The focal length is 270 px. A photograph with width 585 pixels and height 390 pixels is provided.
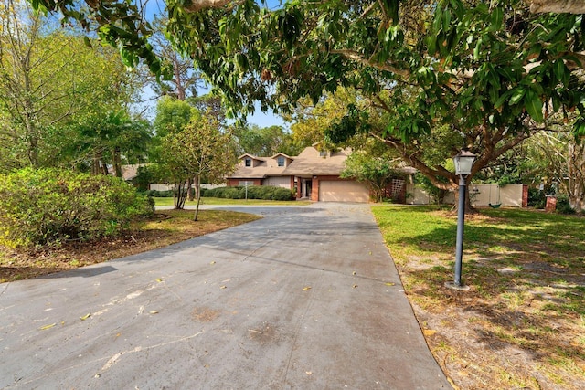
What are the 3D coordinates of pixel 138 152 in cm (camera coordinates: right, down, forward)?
(-629, -175, 1111)

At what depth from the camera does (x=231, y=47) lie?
3615 mm

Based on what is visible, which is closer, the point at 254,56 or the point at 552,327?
the point at 552,327

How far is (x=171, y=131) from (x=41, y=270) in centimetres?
826

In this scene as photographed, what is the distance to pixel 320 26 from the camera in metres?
3.53

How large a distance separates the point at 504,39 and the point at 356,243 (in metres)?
5.14

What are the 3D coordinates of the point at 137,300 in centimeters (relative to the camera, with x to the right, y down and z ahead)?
(-206, 140, 362)

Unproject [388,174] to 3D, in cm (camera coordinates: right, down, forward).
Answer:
(742, -156, 2114)

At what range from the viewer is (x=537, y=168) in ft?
62.9

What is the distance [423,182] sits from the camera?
18203mm

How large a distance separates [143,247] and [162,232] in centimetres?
191

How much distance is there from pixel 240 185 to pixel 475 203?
20908mm

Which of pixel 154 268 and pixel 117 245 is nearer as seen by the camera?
pixel 154 268

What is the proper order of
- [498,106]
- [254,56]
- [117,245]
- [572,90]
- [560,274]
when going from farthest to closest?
1. [117,245]
2. [560,274]
3. [254,56]
4. [572,90]
5. [498,106]

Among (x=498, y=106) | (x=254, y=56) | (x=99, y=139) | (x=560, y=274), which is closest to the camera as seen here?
(x=498, y=106)

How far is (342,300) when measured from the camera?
12.1 feet

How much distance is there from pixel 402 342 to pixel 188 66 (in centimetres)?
2446

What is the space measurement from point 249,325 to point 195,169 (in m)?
9.46

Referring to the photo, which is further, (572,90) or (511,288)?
(511,288)

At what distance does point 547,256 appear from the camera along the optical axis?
6152 mm

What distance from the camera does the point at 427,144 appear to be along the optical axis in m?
11.1

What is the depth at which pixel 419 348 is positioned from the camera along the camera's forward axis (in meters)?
2.64

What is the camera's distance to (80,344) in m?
2.62
